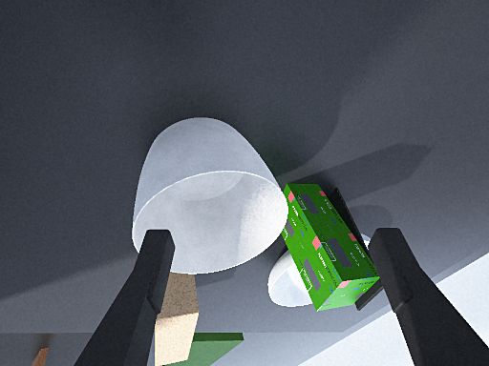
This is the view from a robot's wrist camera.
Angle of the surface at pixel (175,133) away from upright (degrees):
9
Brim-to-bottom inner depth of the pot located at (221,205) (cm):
9.2
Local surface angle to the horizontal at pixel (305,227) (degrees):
89
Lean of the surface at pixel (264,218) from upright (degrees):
3
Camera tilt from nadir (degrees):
44
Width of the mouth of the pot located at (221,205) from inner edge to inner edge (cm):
12.7
